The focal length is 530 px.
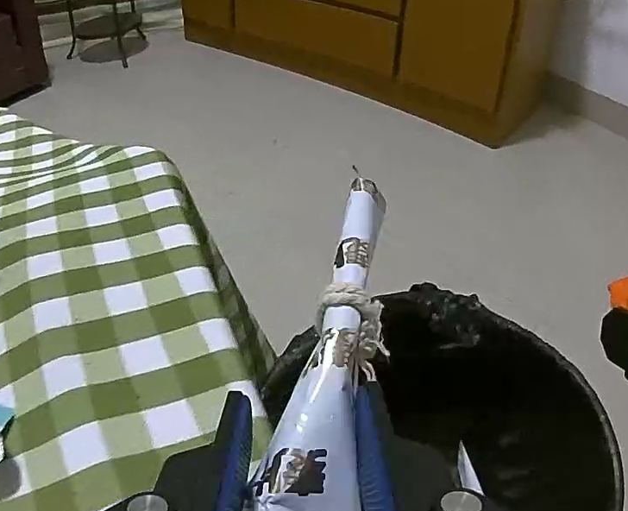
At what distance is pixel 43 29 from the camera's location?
183.3cm

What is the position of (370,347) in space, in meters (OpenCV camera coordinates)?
(0.013, 0.021, 0.123)

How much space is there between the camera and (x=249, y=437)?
0.347ft

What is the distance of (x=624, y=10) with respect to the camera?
1360 millimetres

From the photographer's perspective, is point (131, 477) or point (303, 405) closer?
point (303, 405)

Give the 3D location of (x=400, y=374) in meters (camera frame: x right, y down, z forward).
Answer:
(0.056, 0.075, 0.331)

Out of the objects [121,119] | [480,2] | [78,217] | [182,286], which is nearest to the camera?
[182,286]

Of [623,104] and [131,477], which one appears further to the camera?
[623,104]

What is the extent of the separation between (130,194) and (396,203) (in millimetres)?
1035

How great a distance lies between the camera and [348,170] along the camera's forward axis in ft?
4.336

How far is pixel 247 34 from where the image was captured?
1780mm

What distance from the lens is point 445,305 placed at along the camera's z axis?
32.1cm

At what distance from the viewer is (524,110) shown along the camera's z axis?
1525mm

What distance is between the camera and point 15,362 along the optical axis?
0.516 ft

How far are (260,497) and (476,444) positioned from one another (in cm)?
28.3

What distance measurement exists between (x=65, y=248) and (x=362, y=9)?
57.24 inches

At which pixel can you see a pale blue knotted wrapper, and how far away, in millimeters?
(325,395), 108 millimeters

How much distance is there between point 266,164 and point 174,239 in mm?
1141

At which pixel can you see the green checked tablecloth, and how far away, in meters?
(88, 300), 0.178 meters
